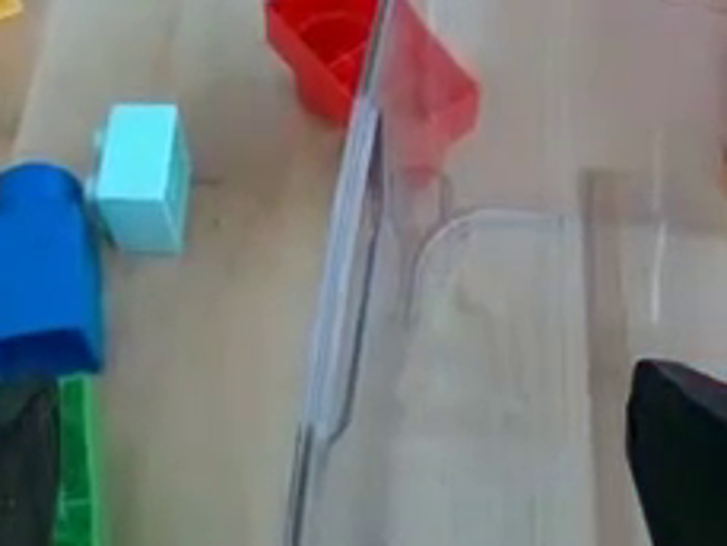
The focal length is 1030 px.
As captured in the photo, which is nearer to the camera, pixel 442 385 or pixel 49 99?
pixel 442 385

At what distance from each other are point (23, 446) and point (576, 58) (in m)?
0.217

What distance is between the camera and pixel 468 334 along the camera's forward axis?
295 mm

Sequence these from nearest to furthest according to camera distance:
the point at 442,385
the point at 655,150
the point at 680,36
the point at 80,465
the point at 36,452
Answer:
the point at 36,452
the point at 80,465
the point at 680,36
the point at 442,385
the point at 655,150

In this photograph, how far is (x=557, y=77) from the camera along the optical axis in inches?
11.23

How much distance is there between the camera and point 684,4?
25.1 centimetres

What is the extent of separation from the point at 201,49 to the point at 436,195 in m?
0.095

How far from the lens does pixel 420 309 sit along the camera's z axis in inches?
11.75

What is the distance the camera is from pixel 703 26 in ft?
0.848

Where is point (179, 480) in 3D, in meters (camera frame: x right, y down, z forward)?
(-0.049, 0.055, 0.274)

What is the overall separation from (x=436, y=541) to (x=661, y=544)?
169 mm

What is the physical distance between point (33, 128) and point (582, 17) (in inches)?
6.88

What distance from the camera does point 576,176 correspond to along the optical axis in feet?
1.049

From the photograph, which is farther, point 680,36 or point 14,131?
point 14,131

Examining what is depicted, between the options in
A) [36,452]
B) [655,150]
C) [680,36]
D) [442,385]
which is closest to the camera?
[36,452]

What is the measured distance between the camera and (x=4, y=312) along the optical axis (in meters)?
0.261

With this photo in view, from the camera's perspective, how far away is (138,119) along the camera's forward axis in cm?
29.1

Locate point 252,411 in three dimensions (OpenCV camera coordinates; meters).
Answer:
(-0.031, 0.038, 0.283)

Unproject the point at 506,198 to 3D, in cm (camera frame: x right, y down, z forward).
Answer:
(4.2, -2.3, 31.6)

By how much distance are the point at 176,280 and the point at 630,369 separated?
130 mm

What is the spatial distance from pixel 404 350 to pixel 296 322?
1.24 inches

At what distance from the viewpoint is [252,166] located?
32.1 cm

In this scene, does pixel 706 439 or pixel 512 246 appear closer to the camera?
pixel 706 439
